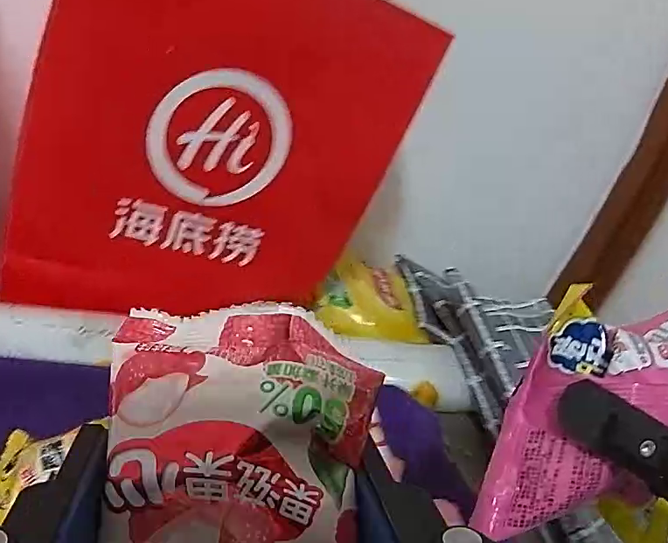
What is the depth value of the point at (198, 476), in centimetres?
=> 9
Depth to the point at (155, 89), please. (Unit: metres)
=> 0.27
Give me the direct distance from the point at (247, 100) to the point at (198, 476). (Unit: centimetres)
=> 25
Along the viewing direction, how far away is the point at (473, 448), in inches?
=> 17
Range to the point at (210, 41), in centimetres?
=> 27
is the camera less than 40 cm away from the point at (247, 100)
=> Yes.
